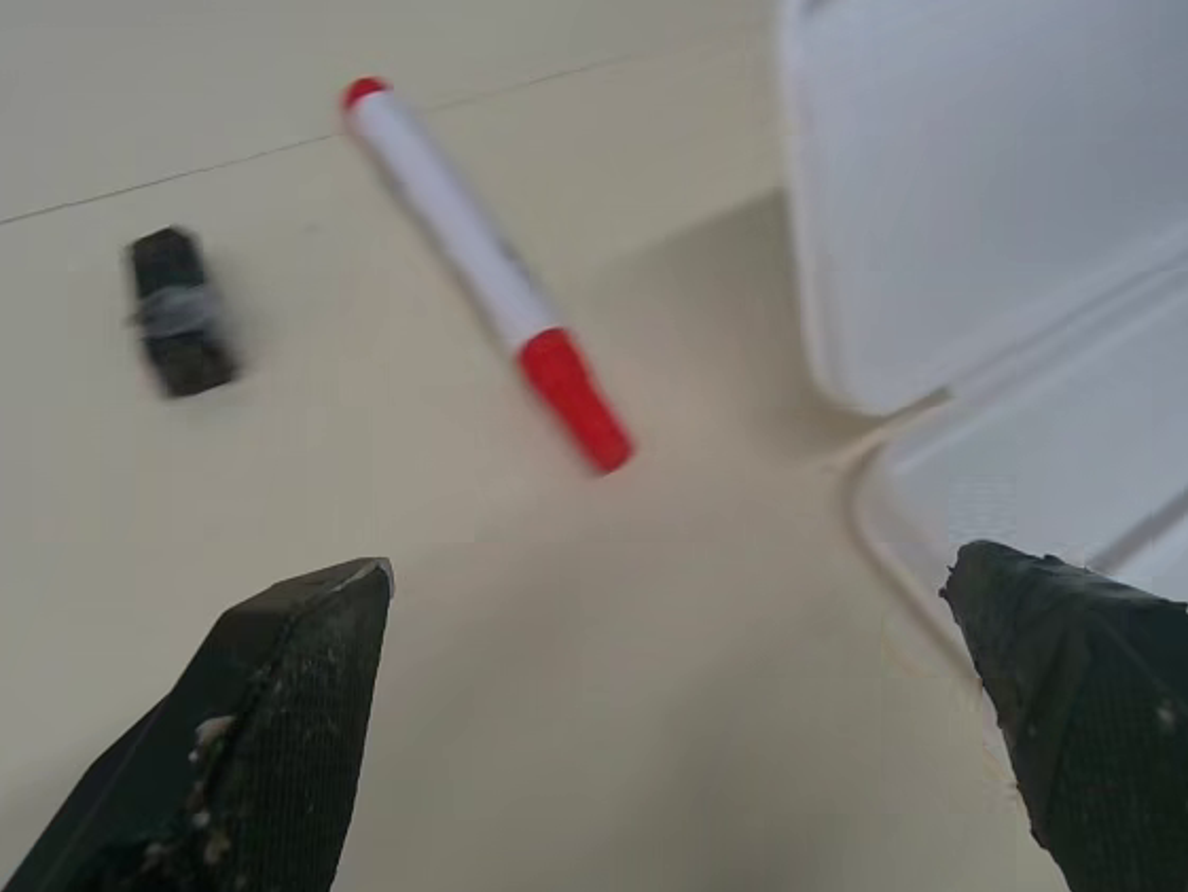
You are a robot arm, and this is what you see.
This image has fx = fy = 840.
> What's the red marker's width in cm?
1.6
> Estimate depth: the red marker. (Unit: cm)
20.5
